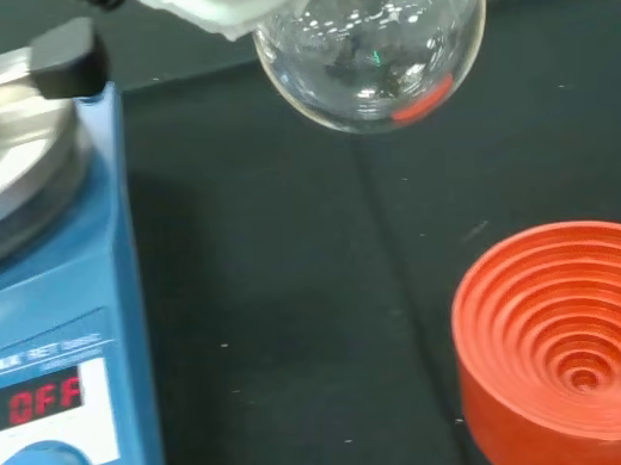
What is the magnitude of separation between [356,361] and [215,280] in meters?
0.093

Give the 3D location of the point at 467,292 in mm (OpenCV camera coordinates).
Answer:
(60, 23, 274)

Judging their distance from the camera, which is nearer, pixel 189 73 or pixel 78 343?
pixel 78 343

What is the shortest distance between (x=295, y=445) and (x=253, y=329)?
66 millimetres

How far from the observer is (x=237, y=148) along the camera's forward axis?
0.452m

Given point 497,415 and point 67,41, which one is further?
point 67,41

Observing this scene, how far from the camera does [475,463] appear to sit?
0.276 meters

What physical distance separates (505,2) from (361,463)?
35.9 centimetres

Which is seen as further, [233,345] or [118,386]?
[233,345]

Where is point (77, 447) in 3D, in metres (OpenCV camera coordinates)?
(-0.082, 0.076, 0.261)

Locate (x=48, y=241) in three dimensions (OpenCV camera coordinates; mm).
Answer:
(-115, 4, 327)

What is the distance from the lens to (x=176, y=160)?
0.455 meters

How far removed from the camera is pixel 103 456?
0.259 metres

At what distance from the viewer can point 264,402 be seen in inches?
12.38

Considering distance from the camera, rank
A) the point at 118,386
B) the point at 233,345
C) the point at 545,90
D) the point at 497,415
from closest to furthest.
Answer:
the point at 497,415 → the point at 118,386 → the point at 233,345 → the point at 545,90

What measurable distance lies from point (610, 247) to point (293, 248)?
0.161 meters

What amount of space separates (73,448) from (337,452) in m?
0.099

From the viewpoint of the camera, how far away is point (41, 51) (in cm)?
32.5

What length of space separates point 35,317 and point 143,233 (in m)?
0.126

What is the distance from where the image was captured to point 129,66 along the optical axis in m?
0.553

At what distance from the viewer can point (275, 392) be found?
0.317 m

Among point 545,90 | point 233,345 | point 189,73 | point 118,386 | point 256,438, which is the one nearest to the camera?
point 118,386

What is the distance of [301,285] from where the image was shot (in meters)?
0.359
